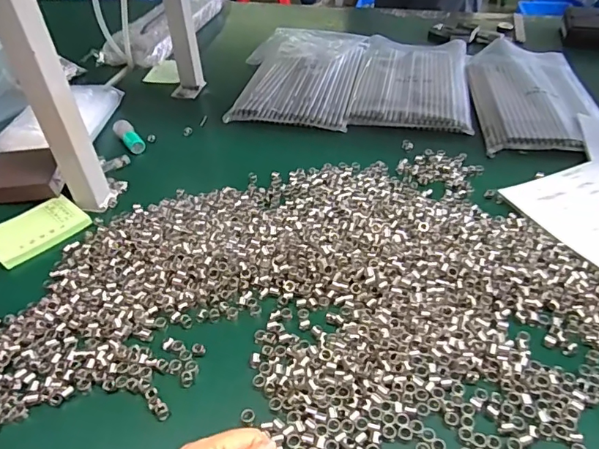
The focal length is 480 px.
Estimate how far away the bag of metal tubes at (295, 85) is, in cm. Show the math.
Opposite edges: (221, 118), (347, 118)
Physical size ≈ 21.4 cm
Size in the image = 347 - 221 = 126 px
Depth = focal length × physical size / size in the image = 480 × 21.4 / 126 = 81.5 cm
